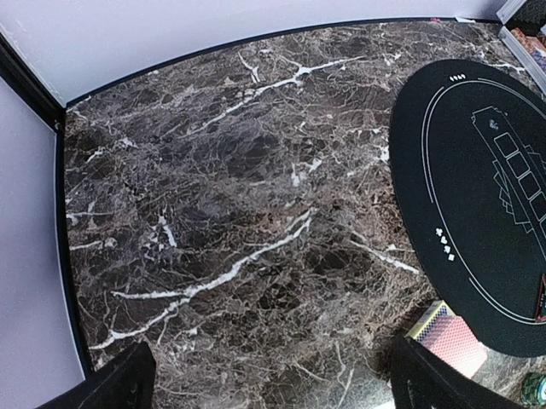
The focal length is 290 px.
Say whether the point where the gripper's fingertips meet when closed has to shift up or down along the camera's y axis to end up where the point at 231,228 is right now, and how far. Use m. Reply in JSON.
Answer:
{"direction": "up", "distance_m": 0.030}

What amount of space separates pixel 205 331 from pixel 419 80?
0.435 meters

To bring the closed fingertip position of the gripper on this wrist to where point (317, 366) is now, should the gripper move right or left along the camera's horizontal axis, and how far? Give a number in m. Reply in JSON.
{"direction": "right", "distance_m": 0.048}

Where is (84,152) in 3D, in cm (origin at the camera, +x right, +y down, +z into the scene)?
(-24.4, -7.2, 33.7)

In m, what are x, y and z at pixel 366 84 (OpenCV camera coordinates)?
(0.139, -0.166, 0.364)

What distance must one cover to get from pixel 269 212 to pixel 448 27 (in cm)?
52.3

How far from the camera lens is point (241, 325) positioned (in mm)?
267

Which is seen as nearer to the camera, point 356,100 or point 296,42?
point 356,100

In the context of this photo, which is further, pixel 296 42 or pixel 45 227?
pixel 296 42

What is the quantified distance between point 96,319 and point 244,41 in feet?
1.440

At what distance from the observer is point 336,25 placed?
41.2cm

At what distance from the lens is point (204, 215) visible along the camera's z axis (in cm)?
30.6

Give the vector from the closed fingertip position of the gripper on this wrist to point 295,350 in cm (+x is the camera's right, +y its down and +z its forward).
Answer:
(2.6, 8.6, 16.5)

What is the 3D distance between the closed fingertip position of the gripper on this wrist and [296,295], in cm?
18.9

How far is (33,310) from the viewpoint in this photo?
24.0 centimetres

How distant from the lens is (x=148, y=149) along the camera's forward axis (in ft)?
1.098

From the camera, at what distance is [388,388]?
0.787ft

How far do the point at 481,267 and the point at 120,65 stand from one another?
0.567 meters

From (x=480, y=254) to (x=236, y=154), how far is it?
12.38 inches

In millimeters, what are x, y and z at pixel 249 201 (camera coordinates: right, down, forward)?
(-17, -4, 310)

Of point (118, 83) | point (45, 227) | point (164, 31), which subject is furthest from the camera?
point (118, 83)

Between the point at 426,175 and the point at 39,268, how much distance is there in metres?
0.487

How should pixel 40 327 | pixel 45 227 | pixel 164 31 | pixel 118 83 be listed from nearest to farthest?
1. pixel 40 327
2. pixel 45 227
3. pixel 164 31
4. pixel 118 83

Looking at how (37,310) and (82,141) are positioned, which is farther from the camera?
(82,141)

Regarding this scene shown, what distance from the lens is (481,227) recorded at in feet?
0.952

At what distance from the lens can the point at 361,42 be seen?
39.6 centimetres

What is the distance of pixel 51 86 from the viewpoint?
0.350 metres
